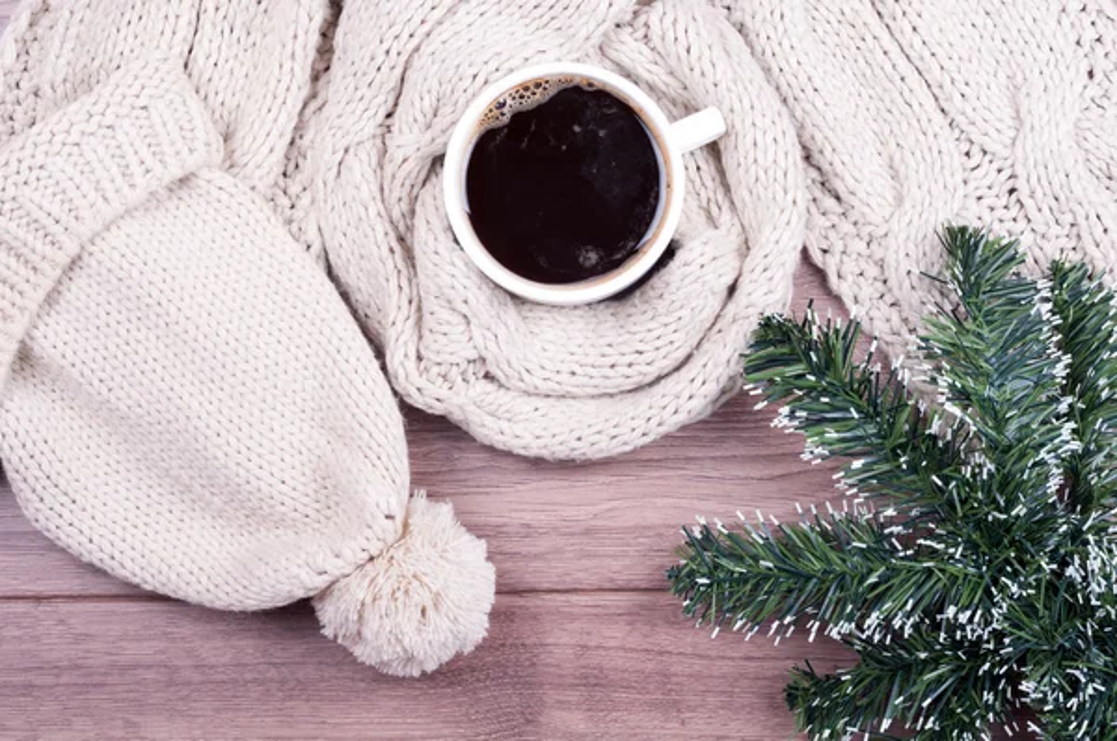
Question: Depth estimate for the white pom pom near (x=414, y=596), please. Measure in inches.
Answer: around 24.4 in

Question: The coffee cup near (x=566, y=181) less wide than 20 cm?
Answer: yes

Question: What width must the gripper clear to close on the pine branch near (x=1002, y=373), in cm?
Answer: around 4.9 cm

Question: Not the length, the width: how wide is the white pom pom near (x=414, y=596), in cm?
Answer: around 6.7 cm

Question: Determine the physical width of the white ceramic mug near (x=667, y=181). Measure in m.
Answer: around 0.090 m

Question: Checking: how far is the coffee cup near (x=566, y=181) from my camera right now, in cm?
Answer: around 60.9 cm

